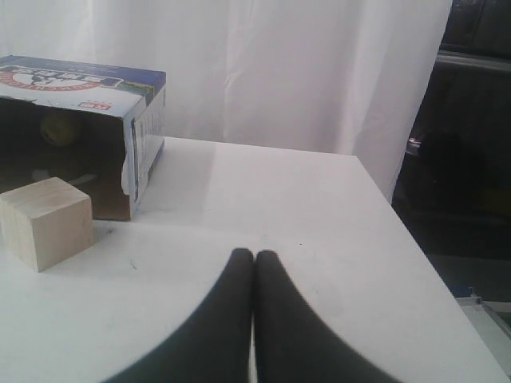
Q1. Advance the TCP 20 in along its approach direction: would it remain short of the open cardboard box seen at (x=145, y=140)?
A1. no

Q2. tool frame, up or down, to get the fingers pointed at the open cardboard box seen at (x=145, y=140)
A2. down

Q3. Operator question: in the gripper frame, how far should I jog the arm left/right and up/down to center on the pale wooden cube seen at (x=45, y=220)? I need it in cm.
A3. left 19.0, then down 9.6

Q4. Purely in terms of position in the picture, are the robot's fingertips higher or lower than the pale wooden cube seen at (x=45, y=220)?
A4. lower

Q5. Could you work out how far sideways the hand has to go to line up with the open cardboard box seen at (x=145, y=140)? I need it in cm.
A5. left 13.7

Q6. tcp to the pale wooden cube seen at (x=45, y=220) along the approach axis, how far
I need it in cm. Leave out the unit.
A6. 22.9

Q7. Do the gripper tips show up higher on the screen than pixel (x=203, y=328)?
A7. yes

